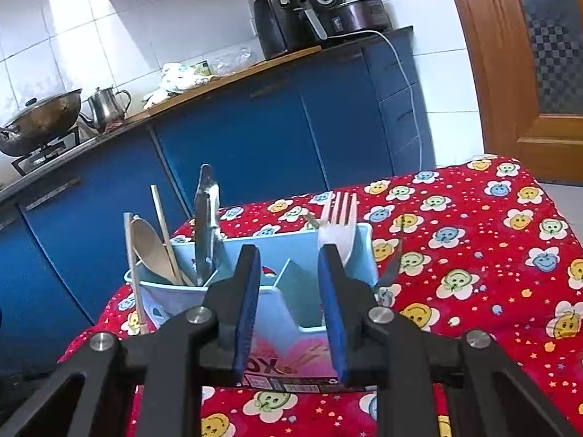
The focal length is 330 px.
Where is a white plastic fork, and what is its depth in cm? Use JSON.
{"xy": [337, 220], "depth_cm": 21.7}
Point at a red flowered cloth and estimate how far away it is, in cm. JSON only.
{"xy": [493, 259], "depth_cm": 25.3}
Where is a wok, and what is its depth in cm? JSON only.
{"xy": [45, 120], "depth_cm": 68.9}
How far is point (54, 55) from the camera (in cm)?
93.5
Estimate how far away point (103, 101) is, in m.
0.994
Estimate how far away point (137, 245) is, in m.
0.253
